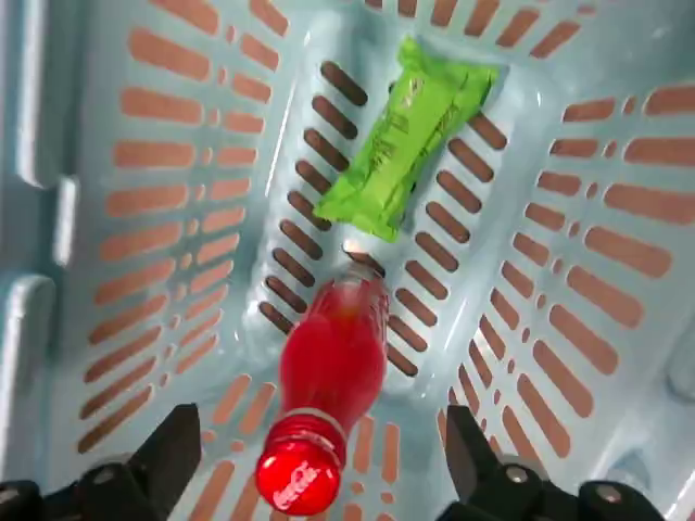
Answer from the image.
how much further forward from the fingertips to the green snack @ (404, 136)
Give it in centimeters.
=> 9.3 centimeters
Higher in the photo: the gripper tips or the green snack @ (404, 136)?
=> the green snack @ (404, 136)
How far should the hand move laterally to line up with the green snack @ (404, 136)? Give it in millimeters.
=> right: 39 millimeters
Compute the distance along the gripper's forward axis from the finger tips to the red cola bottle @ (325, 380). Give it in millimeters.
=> 17 millimeters
